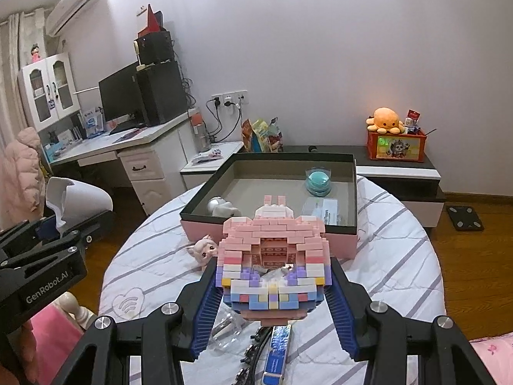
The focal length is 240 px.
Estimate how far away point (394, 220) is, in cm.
36.6
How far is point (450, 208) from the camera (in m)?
1.326
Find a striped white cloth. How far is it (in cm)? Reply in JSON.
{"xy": [395, 262], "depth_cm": 29.7}
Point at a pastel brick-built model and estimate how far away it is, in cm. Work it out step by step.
Location: (273, 239)
Edges: (217, 260), (330, 260)
Span in the image = 330 - 217 = 113 px
Real span: about 4.9 cm
Depth = focal length * real span / span in the image = 240 * 4.9 / 113 = 10.4 cm
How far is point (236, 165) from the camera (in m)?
0.555
